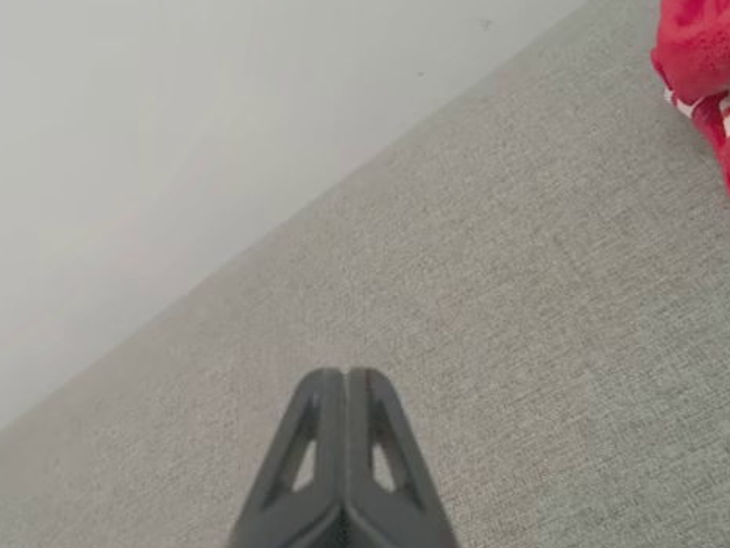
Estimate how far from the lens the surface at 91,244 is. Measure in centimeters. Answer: It's 67.5 centimeters away.
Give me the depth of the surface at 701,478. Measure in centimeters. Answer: Around 19.3 centimeters.
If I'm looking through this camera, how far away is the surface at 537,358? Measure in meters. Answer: I'd estimate 0.249 meters.
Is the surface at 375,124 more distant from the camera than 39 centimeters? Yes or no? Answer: Yes
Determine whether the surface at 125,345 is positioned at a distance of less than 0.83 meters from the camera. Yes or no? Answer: Yes
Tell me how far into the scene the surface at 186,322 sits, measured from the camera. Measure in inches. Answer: The camera is 17.1 inches from the surface at 186,322.
